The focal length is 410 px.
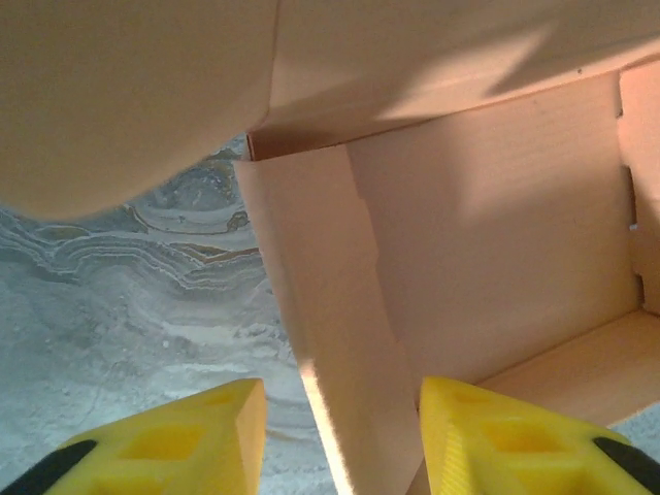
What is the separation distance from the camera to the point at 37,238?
0.491 ft

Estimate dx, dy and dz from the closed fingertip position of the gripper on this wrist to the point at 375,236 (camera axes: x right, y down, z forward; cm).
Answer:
(1.2, -3.9, 4.1)

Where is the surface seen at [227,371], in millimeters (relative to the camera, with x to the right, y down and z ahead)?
(-44, 50, 164)

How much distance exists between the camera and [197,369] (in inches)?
6.35

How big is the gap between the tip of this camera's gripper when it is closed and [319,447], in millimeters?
94

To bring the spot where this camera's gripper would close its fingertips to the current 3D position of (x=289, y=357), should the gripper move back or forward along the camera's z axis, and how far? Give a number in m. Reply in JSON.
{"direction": "forward", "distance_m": 0.079}

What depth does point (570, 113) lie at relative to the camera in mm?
150

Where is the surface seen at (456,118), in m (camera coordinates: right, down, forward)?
(0.041, -0.044, 0.137)

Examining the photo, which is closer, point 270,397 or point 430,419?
point 430,419

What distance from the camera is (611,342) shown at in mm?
161

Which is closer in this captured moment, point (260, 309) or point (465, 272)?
point (465, 272)

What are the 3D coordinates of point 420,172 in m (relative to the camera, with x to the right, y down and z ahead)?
(0.029, -0.025, 0.136)

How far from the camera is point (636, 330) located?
0.165 metres

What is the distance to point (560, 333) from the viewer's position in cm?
16.4

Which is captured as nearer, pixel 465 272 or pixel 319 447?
pixel 465 272

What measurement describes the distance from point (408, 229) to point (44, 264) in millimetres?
135

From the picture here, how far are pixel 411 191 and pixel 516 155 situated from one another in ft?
0.143

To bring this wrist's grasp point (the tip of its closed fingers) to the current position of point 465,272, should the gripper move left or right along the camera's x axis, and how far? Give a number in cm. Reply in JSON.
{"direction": "right", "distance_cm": 4.6}

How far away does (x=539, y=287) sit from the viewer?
15.7cm

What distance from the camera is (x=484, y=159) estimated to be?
0.142 meters

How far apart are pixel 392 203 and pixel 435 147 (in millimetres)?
24

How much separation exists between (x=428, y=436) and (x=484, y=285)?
77mm

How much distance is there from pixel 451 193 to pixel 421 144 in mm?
20

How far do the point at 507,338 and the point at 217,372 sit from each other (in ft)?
0.380

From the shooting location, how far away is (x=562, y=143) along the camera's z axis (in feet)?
0.496
